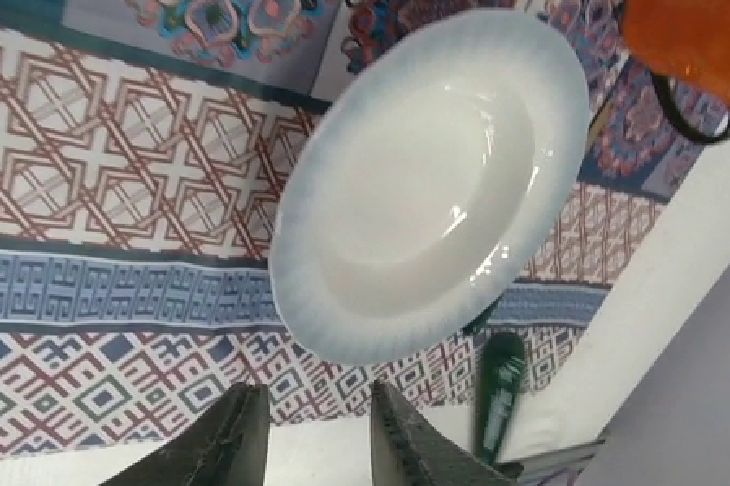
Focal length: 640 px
Input: To lose sight of the orange mug as quickly as possible by panning, which way should the camera go, left or right?
Output: Left
Input: Would turning the camera right swing it away from or toward the orange mug?
Output: Toward
